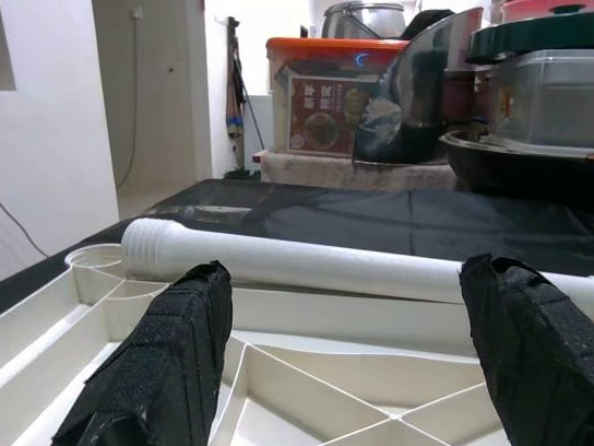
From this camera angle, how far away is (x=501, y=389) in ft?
0.27

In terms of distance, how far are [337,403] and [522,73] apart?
70.8cm

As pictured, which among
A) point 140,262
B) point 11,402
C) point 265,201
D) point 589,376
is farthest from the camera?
point 265,201

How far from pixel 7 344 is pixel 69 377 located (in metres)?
0.05

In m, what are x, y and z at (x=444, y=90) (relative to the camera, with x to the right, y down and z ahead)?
(0.369, -0.330, 1.099)

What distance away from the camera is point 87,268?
0.36 meters

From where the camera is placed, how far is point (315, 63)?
3.649 feet

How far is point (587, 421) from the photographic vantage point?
0.196 feet

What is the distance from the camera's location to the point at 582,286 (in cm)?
29.1

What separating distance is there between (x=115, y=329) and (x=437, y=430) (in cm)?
22.8

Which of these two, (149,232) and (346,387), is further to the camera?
(149,232)

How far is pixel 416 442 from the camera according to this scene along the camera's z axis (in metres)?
0.19

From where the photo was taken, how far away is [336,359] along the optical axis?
0.25m

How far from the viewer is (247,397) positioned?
0.25 metres

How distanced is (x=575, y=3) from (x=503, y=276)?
125.0 cm

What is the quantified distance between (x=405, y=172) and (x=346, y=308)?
0.82 meters

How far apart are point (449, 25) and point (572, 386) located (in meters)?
1.16

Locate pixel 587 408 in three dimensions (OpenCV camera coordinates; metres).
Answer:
(0.040, 0.026, 0.060)

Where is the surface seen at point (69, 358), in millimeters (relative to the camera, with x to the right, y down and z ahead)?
(-138, 82, 270)

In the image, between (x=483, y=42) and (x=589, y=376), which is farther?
(x=483, y=42)

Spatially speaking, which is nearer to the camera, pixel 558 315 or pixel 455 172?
pixel 558 315

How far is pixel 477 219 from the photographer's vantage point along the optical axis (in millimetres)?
642

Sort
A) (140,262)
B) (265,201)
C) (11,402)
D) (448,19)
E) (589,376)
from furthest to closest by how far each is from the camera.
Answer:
(448,19)
(265,201)
(140,262)
(11,402)
(589,376)
